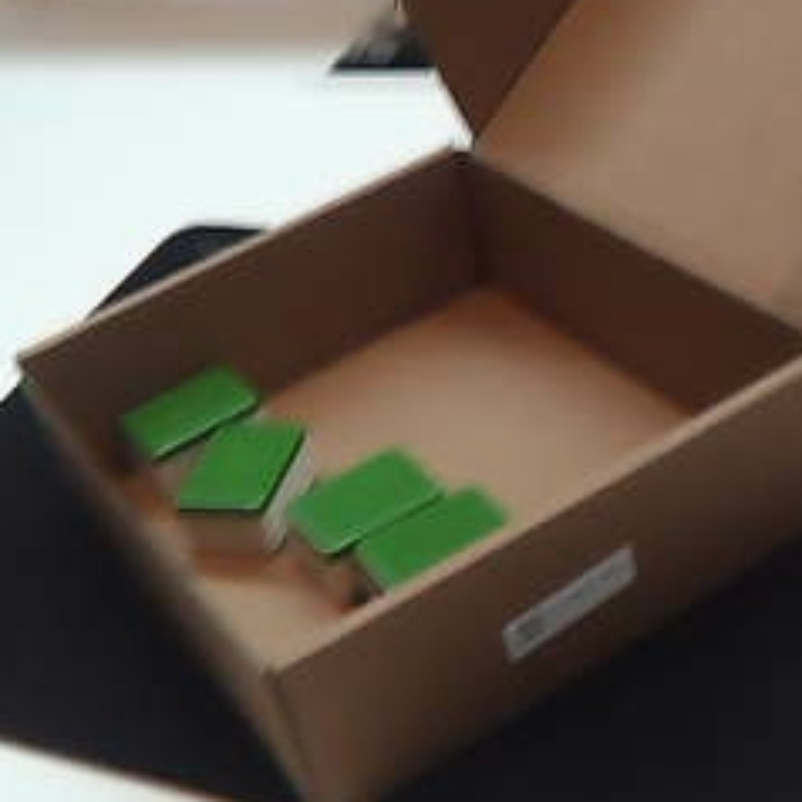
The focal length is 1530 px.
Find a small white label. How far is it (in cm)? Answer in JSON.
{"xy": [604, 577], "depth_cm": 41.1}
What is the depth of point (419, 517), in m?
0.463
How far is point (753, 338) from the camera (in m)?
0.455
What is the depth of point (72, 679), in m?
0.475
